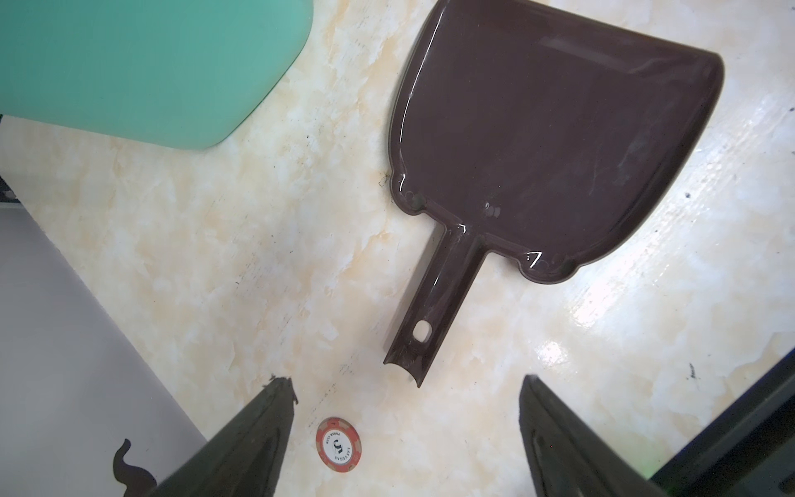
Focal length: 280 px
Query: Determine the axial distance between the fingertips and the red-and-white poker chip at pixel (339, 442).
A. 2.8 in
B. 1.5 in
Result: A.
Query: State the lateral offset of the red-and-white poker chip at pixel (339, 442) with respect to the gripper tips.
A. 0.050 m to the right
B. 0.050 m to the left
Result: B.
